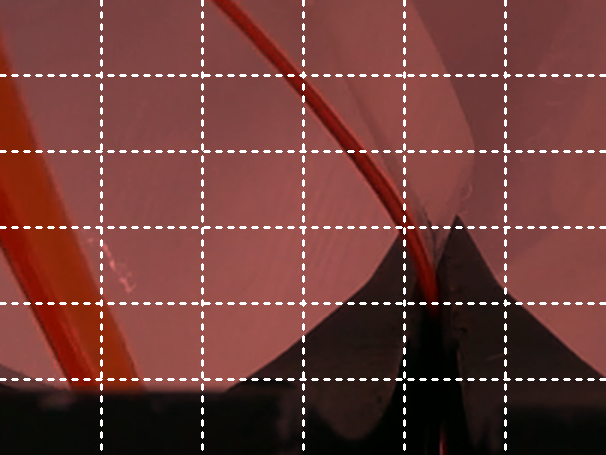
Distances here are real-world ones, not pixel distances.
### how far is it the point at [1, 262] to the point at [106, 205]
2.2 inches

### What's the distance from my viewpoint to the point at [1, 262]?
15.2 inches

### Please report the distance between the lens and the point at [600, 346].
13.3 inches

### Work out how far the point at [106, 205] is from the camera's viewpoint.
14.6 inches

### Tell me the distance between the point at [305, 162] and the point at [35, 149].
4.5 inches

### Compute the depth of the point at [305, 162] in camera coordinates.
13.6 inches

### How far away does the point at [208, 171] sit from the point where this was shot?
14.0 inches

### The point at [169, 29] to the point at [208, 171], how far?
2.3 inches

